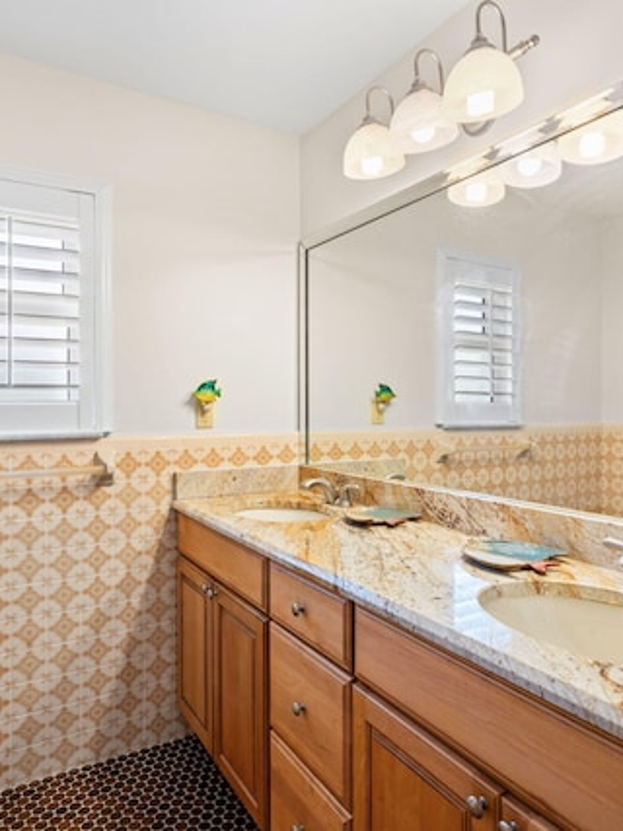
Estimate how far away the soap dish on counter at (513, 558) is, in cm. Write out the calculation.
Endpoints: (462, 547), (565, 556)
True size ≈ 24.5 cm
Size in pixels = √((565 − 462)² + (556 − 547)²) = 103 px
Focal length ≈ 580 px
Distance from the camera = focal length × true size ÷ size in pixels = 580 × 24.5 ÷ 103 = 138.0 cm
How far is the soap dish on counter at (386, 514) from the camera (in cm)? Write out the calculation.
Endpoints: (343, 515), (420, 515)
True size ≈ 24.8 cm
Size in pixels = 420 − 343 = 77 px
Distance from the camera = focal length × true size ÷ size in pixels = 580 × 24.8 ÷ 77 = 186.8 cm
